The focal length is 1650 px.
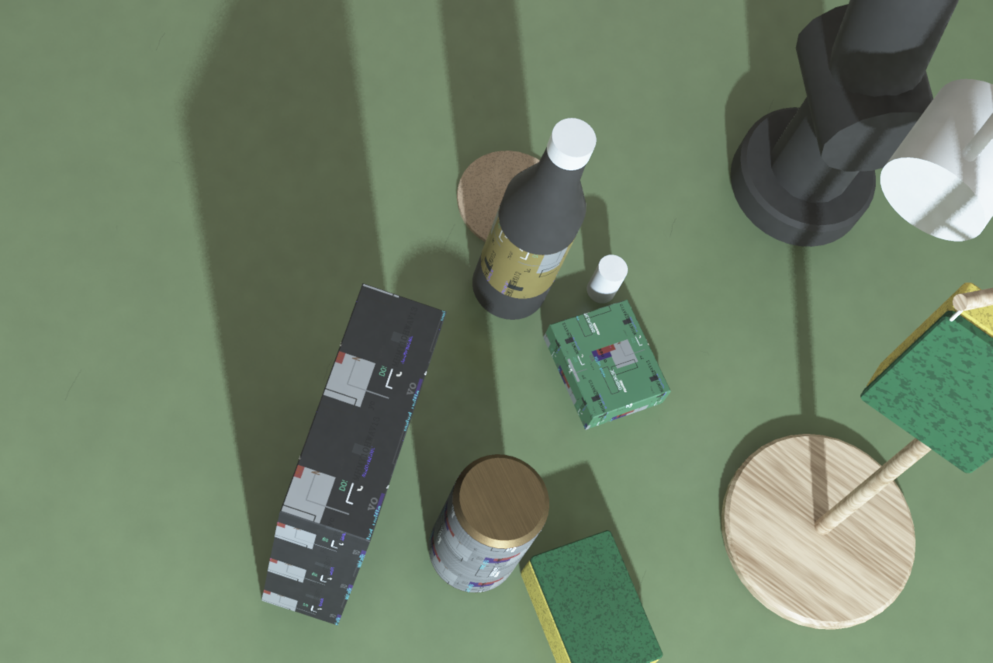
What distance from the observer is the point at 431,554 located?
1.192 meters

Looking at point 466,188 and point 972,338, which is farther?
point 466,188

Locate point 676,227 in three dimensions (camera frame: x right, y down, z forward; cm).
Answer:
(14.7, -8.5, 135.5)

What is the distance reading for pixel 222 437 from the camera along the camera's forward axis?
1.213 m

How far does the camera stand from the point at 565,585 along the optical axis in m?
1.173

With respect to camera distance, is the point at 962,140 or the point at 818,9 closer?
the point at 962,140

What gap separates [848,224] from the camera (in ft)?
4.427

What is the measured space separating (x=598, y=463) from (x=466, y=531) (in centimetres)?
19.4

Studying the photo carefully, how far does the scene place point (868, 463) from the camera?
50.58 inches

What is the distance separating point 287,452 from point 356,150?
0.263 meters

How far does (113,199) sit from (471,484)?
38.5 centimetres

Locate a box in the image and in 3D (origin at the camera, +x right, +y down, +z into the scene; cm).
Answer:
(606, 364), at (8.4, 2.5, 126.4)

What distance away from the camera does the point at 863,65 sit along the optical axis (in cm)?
117.2

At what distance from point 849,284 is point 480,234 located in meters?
0.310

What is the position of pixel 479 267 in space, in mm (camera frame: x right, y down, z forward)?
(-13, -49, 1270)

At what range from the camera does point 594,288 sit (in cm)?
130.0

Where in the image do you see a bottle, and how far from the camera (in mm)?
(535, 226), 1162 mm

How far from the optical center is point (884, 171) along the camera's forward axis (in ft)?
3.604

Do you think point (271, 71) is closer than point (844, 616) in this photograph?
No
